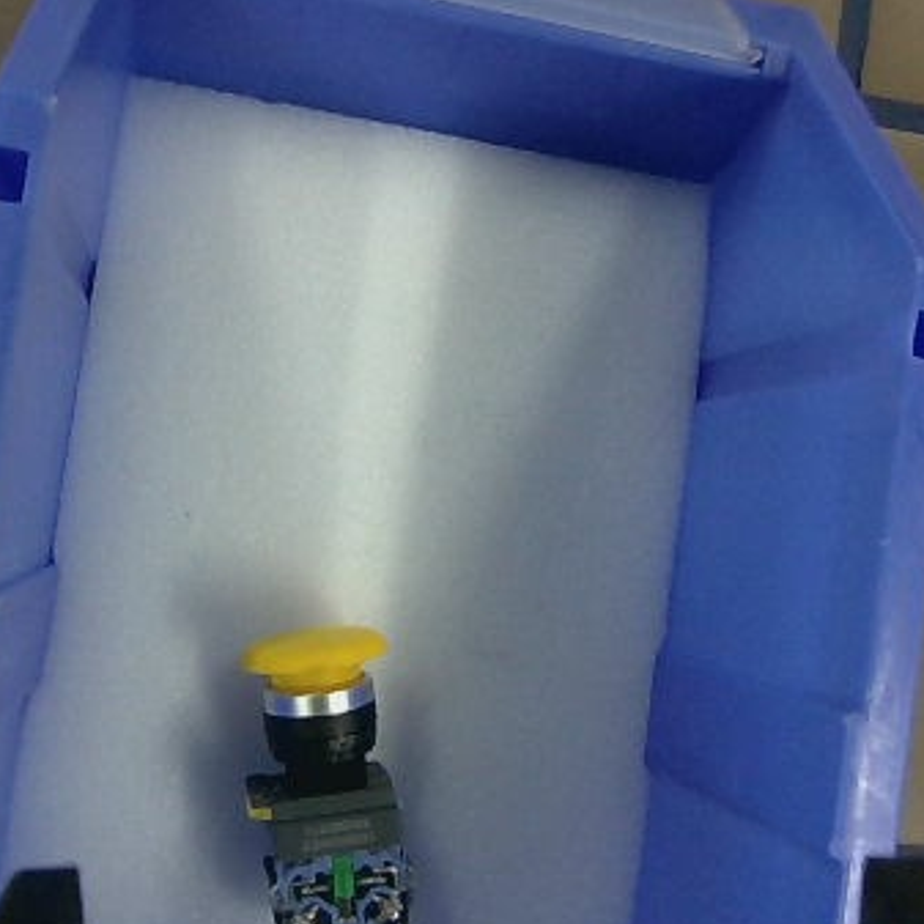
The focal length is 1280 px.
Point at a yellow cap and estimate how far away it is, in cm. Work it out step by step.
Location: (305, 662)
Endpoints: (245, 668), (381, 653)
Apparent size = sqrt((381 - 245)^2 + (668 - 653)^2) = 137 px
Actual size ≈ 3.5 cm
Distance from the camera = focal length * actual size / apparent size = 1280 * 3.5 / 137 = 32.7 cm
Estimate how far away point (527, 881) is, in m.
0.359
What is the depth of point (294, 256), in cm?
35.8
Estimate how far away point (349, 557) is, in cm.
35.6
